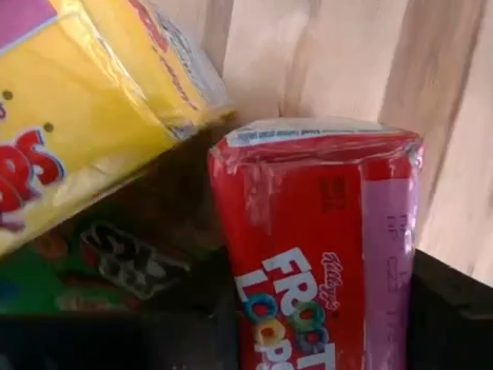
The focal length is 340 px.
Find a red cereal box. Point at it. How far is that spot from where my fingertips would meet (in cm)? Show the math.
Where the fingertips would meet: pixel (315, 238), depth ~ 10.9 cm
Red cereal box: pixel (318, 233), depth ~ 6.8 cm
Ahead = object depth - fingertip depth = 6.8 - 10.9 = -4.1 cm
Right of the fingertips ~ -0.3 cm
Down from the fingertips ~ -0.8 cm
Total distance = sqrt(ahead**2 + right**2 + down**2) = sqrt((-4.1)**2 + (-0.3)**2 + (-0.8)**2) = 4.2 cm
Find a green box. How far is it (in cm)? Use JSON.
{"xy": [35, 280], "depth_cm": 8.9}
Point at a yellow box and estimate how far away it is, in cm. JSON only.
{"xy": [45, 129], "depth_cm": 6.3}
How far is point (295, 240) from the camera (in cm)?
6.9
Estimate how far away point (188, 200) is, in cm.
19.1
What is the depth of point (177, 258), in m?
0.14
